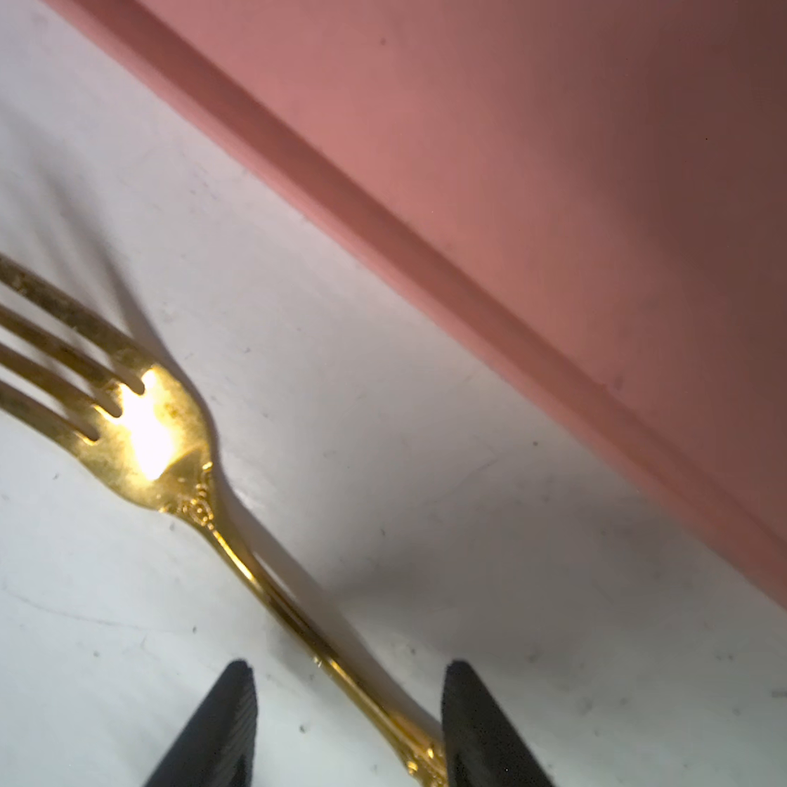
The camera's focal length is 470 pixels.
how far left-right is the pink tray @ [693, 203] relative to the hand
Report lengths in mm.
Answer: Something like 60 millimetres to the right.
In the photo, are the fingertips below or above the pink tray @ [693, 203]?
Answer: The fingertips appear below the pink tray @ [693, 203] in the photo.
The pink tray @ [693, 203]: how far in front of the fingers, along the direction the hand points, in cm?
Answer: About 2.7 centimetres.
